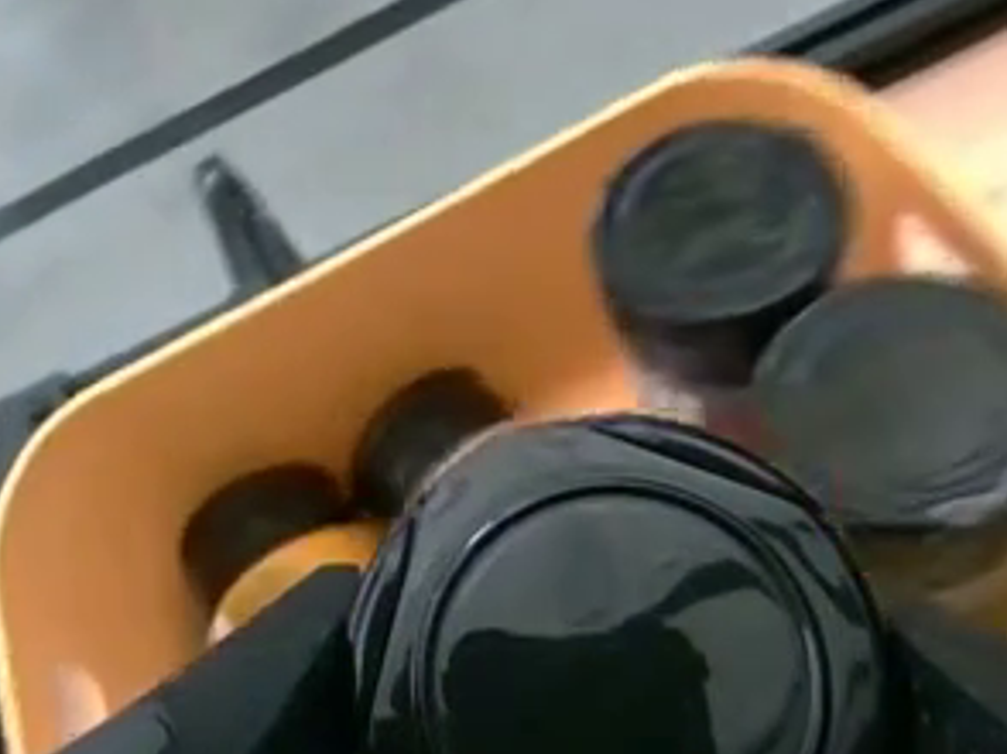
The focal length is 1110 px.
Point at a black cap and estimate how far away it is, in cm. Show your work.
Location: (614, 546)
Endpoints: (357, 718), (890, 677)
Size in the image = √((890 − 357)² + (718 − 677)²) = 535 px
Real size ≈ 4.2 cm
Distance from the camera = focal length × real size ÷ size in the image = 1110 × 4.2 ÷ 535 = 8.7 cm
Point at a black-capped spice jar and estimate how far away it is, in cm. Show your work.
Location: (614, 676)
Endpoints: (357, 717), (887, 679)
Size in the image = √((887 − 357)² + (717 − 679)²) = 531 px
Real size ≈ 4.2 cm
Distance from the camera = focal length × real size ÷ size in the image = 1110 × 4.2 ÷ 531 = 8.8 cm
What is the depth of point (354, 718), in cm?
9.0
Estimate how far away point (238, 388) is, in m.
0.259
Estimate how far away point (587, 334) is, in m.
0.279
